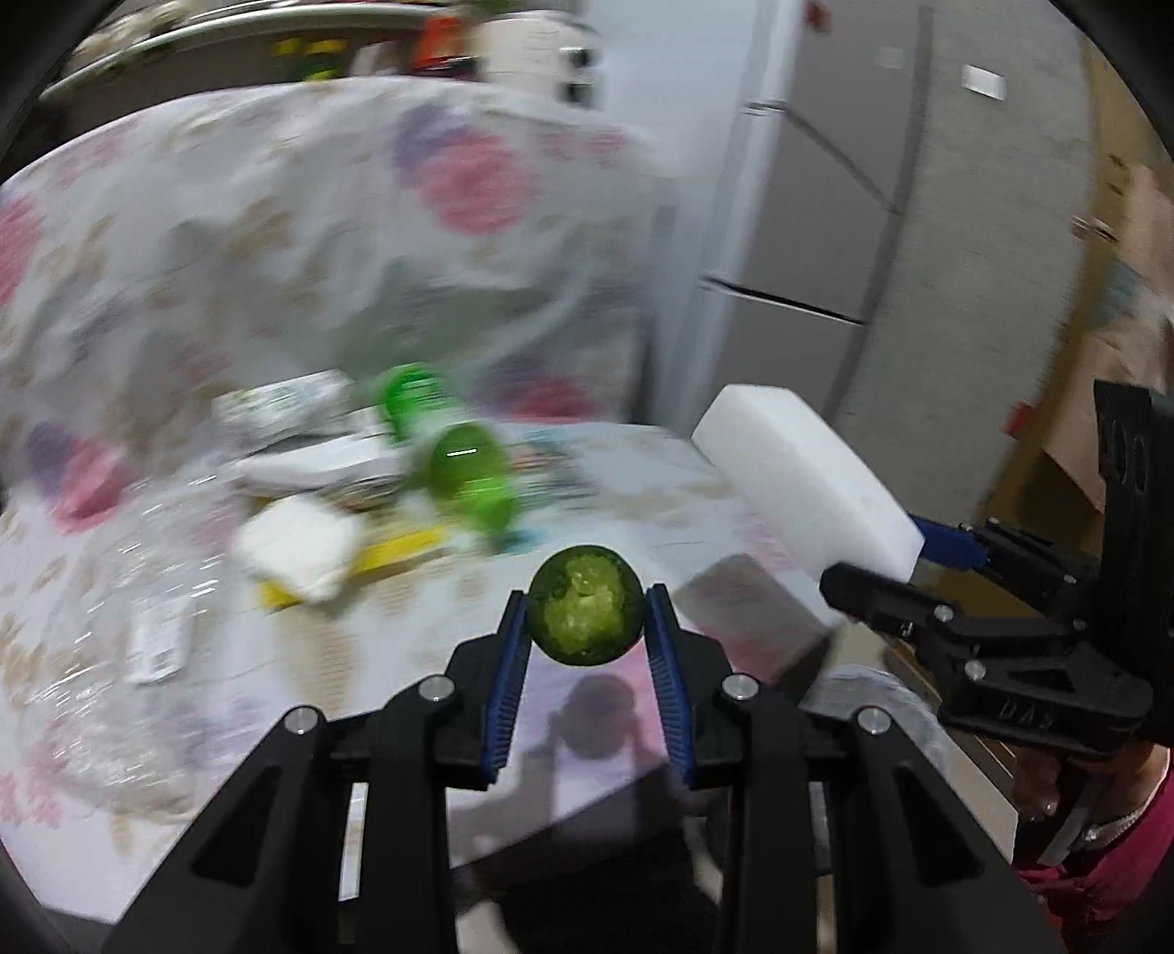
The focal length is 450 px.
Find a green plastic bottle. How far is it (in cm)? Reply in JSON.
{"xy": [462, 461], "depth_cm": 28.1}
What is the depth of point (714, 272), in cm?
52.5
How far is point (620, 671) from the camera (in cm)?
21.7
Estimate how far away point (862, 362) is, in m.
0.882
